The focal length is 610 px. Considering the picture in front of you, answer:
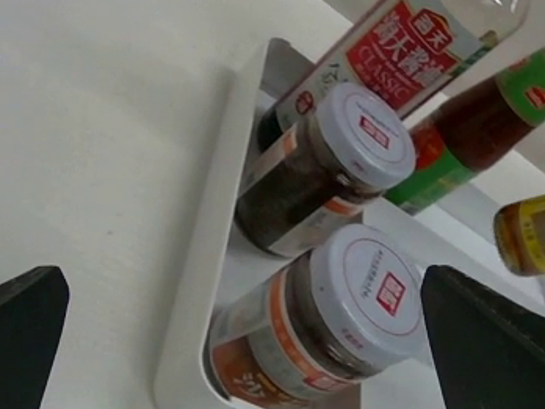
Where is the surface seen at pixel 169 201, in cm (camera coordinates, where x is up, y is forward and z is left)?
(0.2, 34.3, 5.8)

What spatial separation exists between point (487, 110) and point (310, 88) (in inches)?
4.27

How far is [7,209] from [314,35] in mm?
352

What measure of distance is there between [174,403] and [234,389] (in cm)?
3.3

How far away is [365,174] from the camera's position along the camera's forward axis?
0.309 metres

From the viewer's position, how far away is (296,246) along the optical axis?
0.356m

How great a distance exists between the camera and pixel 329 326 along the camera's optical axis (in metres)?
0.242

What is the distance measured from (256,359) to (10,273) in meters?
0.114

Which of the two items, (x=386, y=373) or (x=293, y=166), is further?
(x=386, y=373)

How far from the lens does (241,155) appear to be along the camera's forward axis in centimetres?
33.4

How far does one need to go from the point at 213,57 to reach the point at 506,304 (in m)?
0.361

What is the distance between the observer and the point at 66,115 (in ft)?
1.080

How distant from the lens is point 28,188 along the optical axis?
0.292 m

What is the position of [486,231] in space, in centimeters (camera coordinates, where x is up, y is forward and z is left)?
(-2.4, 53.7, -18.7)

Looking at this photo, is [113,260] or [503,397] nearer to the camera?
[503,397]

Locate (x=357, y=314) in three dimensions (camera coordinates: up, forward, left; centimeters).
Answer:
(-4.3, 24.0, -3.3)

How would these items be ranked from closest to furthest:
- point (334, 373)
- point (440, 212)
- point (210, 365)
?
point (334, 373) → point (210, 365) → point (440, 212)

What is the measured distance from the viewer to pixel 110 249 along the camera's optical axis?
0.302 m

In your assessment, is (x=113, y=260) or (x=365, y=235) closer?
(x=365, y=235)

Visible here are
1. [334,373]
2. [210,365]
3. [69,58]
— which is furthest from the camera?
[69,58]

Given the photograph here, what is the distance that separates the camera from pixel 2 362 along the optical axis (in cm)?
11.5

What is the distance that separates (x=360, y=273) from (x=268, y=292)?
1.72 inches

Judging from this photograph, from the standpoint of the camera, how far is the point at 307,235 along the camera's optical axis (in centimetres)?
34.7
